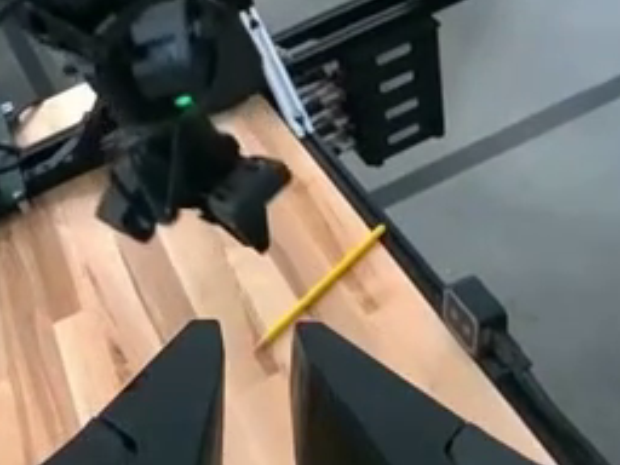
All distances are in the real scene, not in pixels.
The estimated distance from pixel (517, 422) to pixel (541, 18) is 205.6 cm.
The distance of pixel (325, 422) from pixel (420, 35) is about 94.9 cm.
From where the picture was taken, pixel (507, 23) is about 246.0 cm away.
When pixel (541, 18) and pixel (190, 463) are compared by distance to the camera, the closer is pixel (190, 463).
As the crow flies, pixel (507, 23) to pixel (550, 25) is 12.5 cm.
By my estimate, pixel (420, 35) is 99.2 cm from the camera.
The distance from the camera to pixel (325, 422) is 9.0 cm.
Between pixel (550, 25) and pixel (517, 422), the nearer to the camera turns out to be pixel (517, 422).
